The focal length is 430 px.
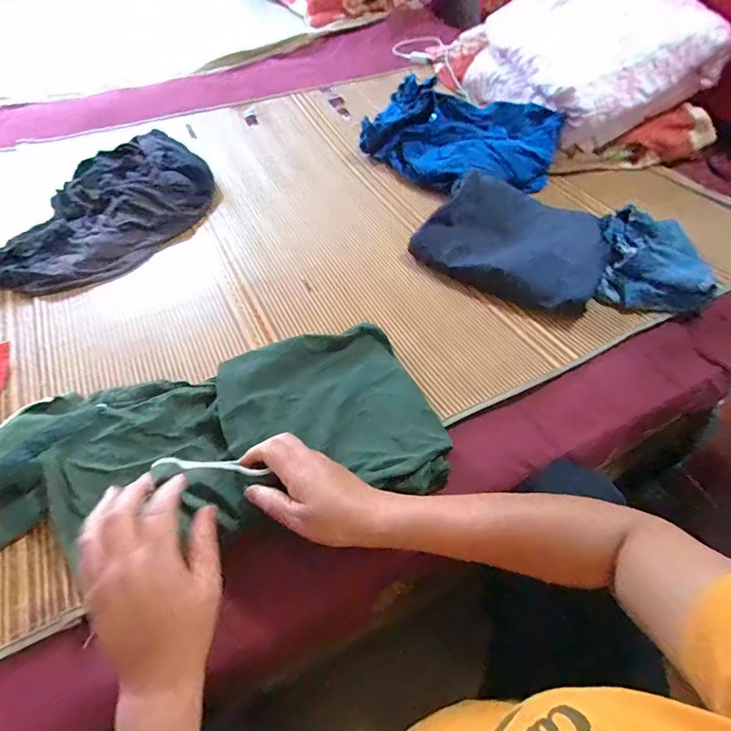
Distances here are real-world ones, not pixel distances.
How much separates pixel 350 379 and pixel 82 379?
13.81 inches

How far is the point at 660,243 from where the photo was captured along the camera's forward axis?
2.244 ft

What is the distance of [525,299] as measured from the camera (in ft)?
2.171

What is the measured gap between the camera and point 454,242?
717 millimetres

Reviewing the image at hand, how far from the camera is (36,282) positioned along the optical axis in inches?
25.62

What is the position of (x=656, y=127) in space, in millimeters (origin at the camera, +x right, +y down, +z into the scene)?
(582, -477, 865)

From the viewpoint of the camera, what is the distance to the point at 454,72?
1172 mm

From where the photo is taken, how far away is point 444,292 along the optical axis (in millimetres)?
691

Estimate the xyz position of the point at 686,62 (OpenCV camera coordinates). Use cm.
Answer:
(61.3, -57.9, 82.7)

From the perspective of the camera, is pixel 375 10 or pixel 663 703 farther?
pixel 375 10

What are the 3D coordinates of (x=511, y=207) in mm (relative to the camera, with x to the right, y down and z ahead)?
(239, -258, 708)

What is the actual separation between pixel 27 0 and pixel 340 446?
2.031 meters

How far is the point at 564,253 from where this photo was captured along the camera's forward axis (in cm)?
66.4

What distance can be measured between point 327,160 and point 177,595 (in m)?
0.882

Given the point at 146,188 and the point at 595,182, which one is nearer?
the point at 146,188

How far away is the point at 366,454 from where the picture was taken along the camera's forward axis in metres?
0.483

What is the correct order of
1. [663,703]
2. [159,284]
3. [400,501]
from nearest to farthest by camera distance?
[663,703]
[400,501]
[159,284]

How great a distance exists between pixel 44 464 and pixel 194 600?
0.237 meters

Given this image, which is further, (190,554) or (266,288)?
(266,288)

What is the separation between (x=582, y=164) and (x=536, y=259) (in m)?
0.408

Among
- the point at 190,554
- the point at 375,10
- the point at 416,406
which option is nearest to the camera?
the point at 190,554

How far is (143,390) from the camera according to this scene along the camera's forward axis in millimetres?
537

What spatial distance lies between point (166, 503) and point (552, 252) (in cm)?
62.2
